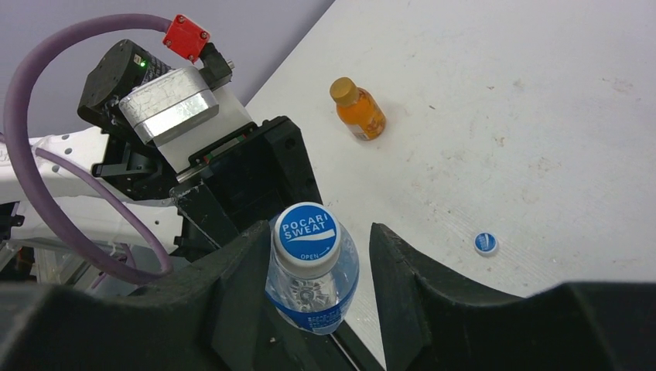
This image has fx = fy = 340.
Measured lengthwise in real life, which is shorter, the small orange bottle or the gold cap at pixel 345,94?
[A] the gold cap
[B] the small orange bottle
[A]
If the blue-and-white round plastic screw cap at pixel 486,243 were picked up and set down at the small orange bottle, which way would it have moved across the image: left or right?
[A] right
[B] left
[B]
To bring the gold cap at pixel 345,94 to the blue-and-white round plastic screw cap at pixel 486,243, should the robot move it toward the left or the right side of the image?
[A] right
[B] left
[A]
